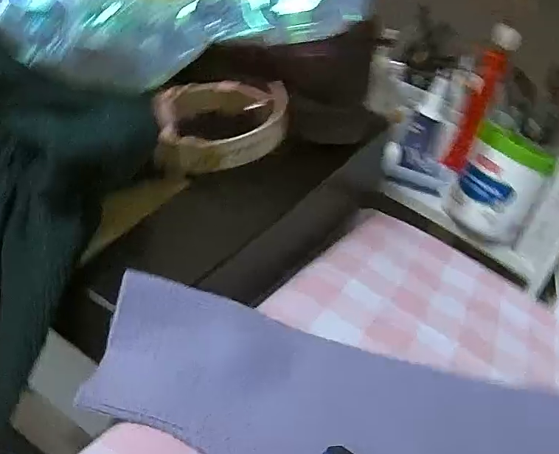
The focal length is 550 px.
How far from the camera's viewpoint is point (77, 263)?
238 mm

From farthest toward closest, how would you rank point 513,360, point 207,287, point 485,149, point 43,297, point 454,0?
point 454,0, point 485,149, point 513,360, point 207,287, point 43,297

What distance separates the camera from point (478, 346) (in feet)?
1.10

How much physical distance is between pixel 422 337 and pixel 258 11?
0.21 m

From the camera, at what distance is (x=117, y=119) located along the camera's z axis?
0.25 m

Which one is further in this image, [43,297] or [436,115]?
[436,115]

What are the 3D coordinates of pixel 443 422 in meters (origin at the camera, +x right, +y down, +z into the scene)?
(0.084, 0.092, 0.251)

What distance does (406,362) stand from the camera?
280 mm

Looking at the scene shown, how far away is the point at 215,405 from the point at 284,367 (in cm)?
4.3

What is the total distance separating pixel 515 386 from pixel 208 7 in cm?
29.8

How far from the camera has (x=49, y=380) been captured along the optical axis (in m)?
0.24

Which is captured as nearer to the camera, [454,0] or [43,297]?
[43,297]

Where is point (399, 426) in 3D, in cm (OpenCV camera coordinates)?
(5.8, 9.0, 24.1)

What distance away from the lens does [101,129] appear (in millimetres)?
243

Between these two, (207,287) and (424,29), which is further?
(424,29)

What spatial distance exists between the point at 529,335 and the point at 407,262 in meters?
0.11

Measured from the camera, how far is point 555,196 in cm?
48.6

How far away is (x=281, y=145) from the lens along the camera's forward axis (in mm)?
371

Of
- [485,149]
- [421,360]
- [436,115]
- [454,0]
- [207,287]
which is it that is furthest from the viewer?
[454,0]

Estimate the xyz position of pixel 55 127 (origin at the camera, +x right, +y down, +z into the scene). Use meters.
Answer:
(-0.100, -0.048, 0.235)

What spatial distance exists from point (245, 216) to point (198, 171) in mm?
43

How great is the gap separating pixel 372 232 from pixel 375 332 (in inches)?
5.34

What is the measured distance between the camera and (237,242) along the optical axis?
0.946 ft
